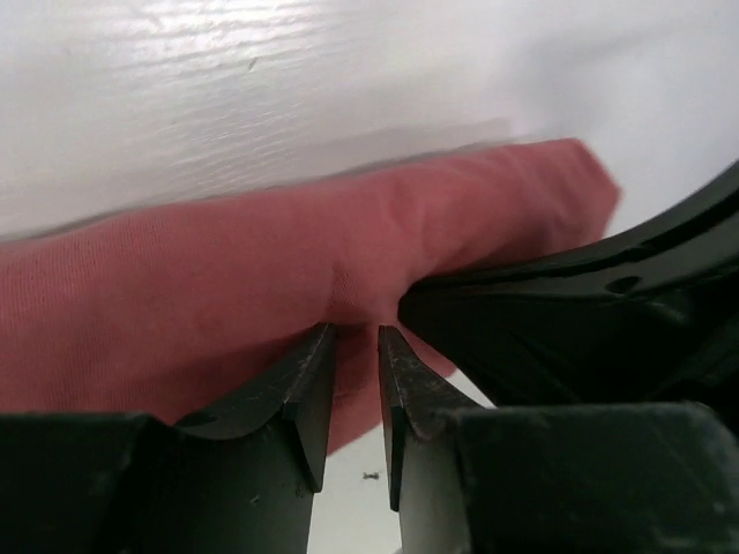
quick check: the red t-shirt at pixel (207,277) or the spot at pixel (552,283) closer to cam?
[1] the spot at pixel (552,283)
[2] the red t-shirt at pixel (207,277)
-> 2
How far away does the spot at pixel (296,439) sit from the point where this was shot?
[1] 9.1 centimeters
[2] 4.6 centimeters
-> 1
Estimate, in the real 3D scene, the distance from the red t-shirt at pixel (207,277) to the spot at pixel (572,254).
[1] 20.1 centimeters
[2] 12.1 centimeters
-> 2
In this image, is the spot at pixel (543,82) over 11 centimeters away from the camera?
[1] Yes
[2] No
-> 1
